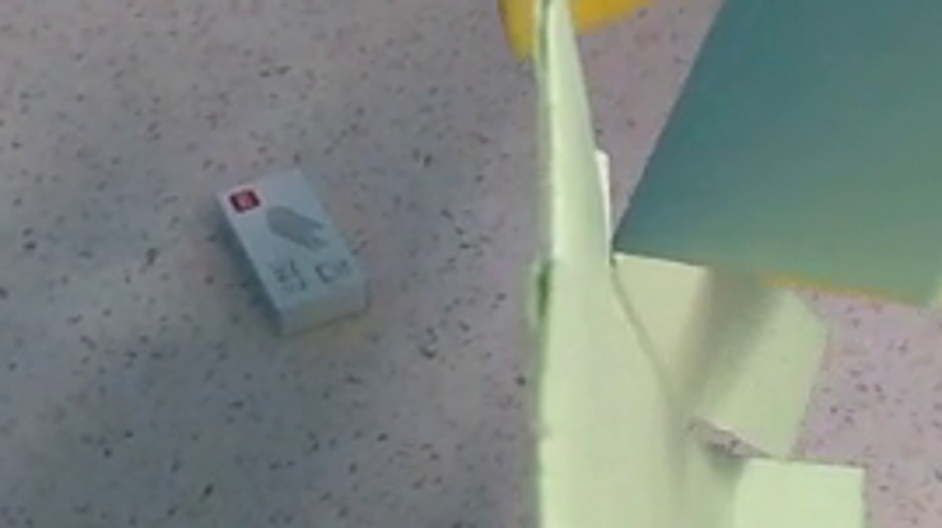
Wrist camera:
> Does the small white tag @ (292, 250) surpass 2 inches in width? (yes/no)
No.
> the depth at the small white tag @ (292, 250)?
17.1 inches.
